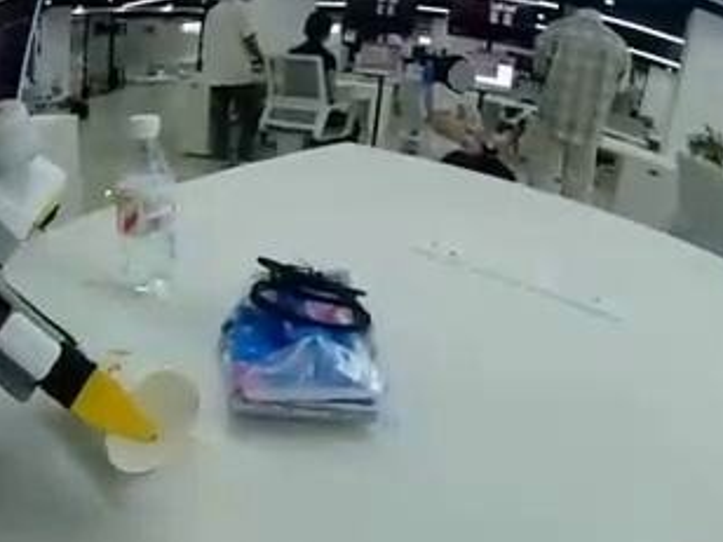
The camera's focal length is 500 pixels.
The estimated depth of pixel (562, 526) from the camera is 26.3 centimetres.
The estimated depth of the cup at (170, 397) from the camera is 26.5 centimetres.
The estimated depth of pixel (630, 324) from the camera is 53.7 centimetres.
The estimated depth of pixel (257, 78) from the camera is 355.5 centimetres.
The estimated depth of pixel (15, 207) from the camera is 21.4 centimetres.
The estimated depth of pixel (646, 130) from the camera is 478.1 centimetres.
